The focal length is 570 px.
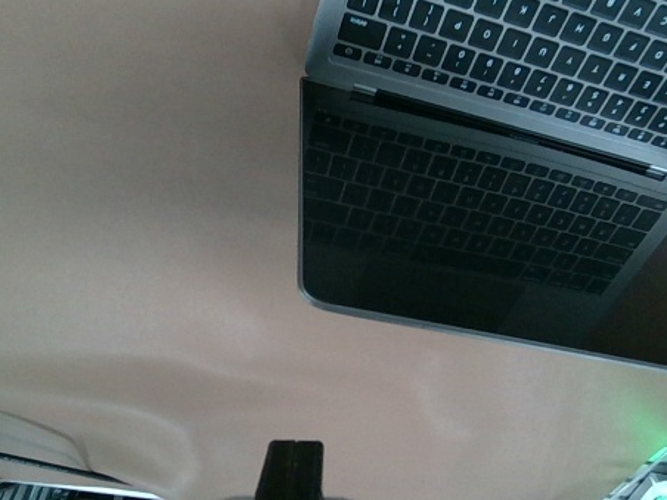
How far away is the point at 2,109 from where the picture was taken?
1.170 ft

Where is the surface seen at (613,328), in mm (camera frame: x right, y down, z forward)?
(113, 32, 230)

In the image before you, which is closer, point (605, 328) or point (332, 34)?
point (605, 328)

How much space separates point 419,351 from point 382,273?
31.8cm

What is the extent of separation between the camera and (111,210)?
40.6cm

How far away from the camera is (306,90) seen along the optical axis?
340 mm

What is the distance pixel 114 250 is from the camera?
1.403ft

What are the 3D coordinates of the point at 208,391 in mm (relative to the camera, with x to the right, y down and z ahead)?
(-117, 133, 534)

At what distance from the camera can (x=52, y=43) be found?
33.4 centimetres

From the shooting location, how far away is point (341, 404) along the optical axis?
21.93 inches

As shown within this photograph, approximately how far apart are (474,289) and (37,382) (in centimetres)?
44.9

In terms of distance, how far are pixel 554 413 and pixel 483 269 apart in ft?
1.367

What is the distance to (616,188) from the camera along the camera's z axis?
1.198 ft

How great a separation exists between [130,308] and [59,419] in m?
0.177

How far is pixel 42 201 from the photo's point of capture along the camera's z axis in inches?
15.72

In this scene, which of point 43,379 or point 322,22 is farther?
point 43,379

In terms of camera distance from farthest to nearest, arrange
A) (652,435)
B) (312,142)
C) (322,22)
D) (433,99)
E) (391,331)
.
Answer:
(652,435)
(391,331)
(433,99)
(322,22)
(312,142)

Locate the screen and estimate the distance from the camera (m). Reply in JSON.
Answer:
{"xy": [489, 238], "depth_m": 0.263}
